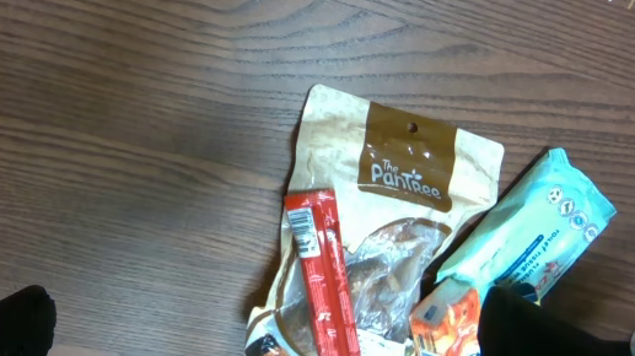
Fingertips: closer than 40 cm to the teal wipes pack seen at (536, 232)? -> Yep.
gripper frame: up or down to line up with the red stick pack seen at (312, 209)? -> Down.
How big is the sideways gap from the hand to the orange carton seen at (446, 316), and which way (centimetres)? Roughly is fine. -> Right 13 cm.
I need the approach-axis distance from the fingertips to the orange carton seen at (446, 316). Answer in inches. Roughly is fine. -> 5 in.
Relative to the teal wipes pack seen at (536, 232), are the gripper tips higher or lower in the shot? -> Lower.
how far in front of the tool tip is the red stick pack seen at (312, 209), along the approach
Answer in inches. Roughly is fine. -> 6 in.
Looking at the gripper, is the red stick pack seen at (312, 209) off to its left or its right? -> Right.
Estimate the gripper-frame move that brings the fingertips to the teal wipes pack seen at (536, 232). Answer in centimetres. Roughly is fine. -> Right 20 cm, down 10 cm and forward 17 cm.
